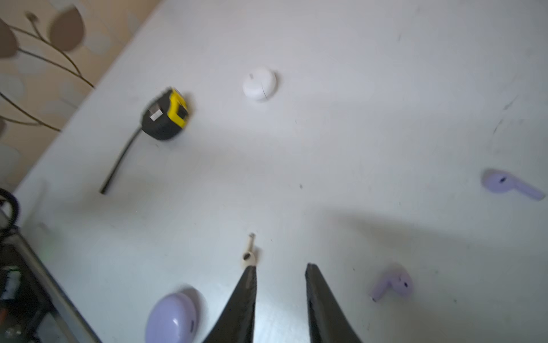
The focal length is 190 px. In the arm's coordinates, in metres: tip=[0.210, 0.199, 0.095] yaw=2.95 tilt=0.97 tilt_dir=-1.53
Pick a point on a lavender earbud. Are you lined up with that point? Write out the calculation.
Lavender earbud: at (394, 283)
Spot straight below the gripper: (311, 273)
Error right in the picture: about 0.063 m
Error up in the picture: about -0.006 m
Picture right, in the arm's axes = (cos(yaw), sin(yaw)) = (cos(2.95), sin(2.95)) = (-0.982, 0.190)
Picture up, in the arm's axes = (-sin(yaw), cos(yaw)) = (-0.190, -0.982)
Move = error right * picture right + error up * picture up = 0.063 * (-0.982, 0.190) + (-0.006) * (-0.190, -0.982) = (-0.061, 0.018) m
Goal = tip + move = (0.210, 0.199) + (-0.061, 0.018) = (0.149, 0.217) m
Length of the move = sqrt((-0.061)^2 + 0.018^2) = 0.064 m
Lined up (within 0.02 m)? 0.064 >= 0.02, so no
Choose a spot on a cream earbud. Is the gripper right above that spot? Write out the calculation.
Cream earbud: at (249, 256)
Spot straight below the gripper: (311, 273)
Error right in the picture: about -0.063 m
Error up in the picture: about 0.014 m
Picture right, in the arm's axes = (cos(yaw), sin(yaw)) = (cos(2.95), sin(2.95)) = (-0.982, 0.190)
Picture up, in the arm's axes = (-sin(yaw), cos(yaw)) = (-0.190, -0.982)
Move = error right * picture right + error up * picture up = -0.063 * (-0.982, 0.190) + 0.014 * (-0.190, -0.982) = (0.059, -0.026) m
Goal = tip + move = (0.210, 0.199) + (0.059, -0.026) = (0.269, 0.173) m
Length of the move = sqrt(0.059^2 + (-0.026)^2) = 0.064 m
Lined up (within 0.02 m)? 0.064 >= 0.02, so no
